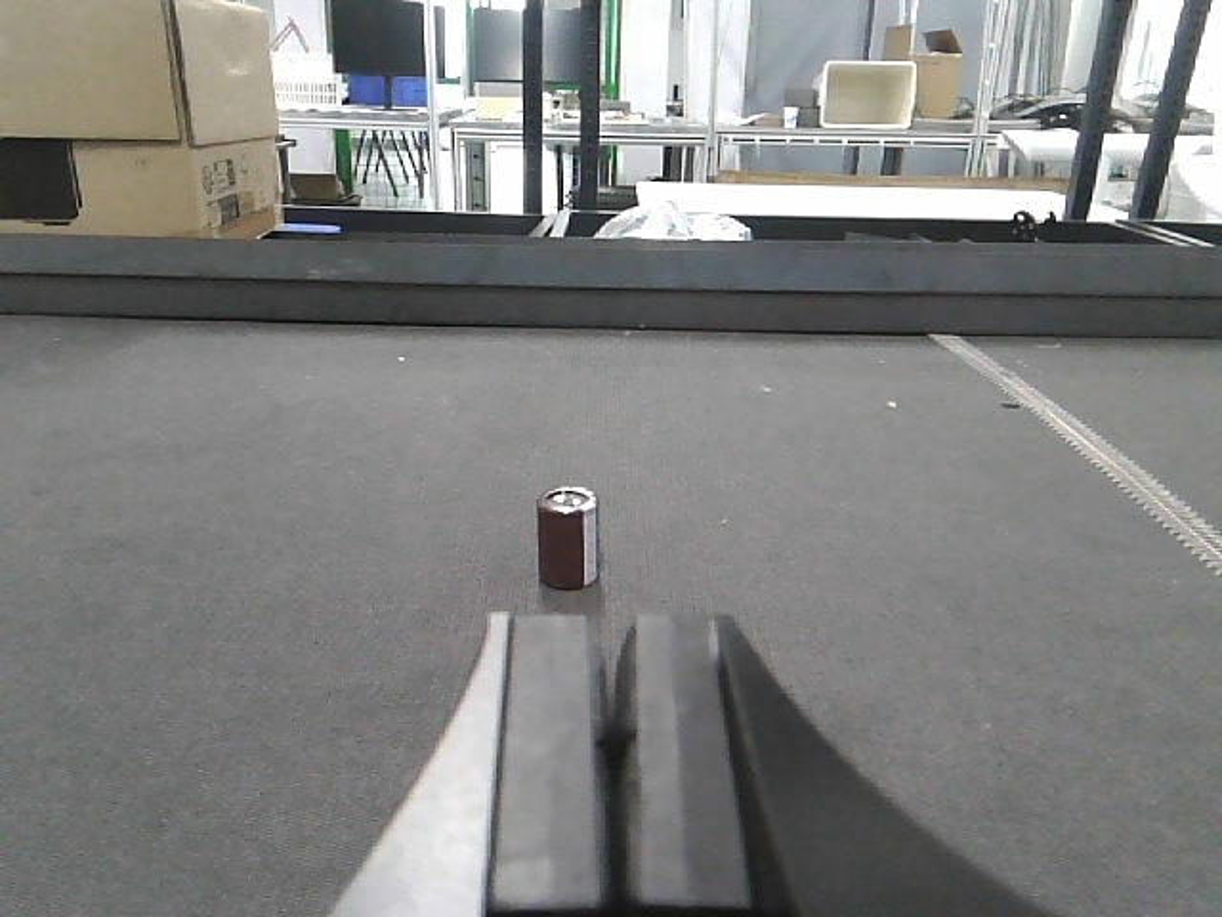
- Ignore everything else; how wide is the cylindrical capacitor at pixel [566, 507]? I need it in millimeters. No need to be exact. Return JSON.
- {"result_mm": 27}
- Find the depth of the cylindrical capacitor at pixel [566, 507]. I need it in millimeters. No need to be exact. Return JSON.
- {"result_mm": 444}
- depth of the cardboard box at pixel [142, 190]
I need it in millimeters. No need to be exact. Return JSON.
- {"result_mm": 910}
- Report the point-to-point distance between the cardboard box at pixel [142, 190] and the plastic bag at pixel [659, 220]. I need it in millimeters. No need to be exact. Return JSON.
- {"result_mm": 943}
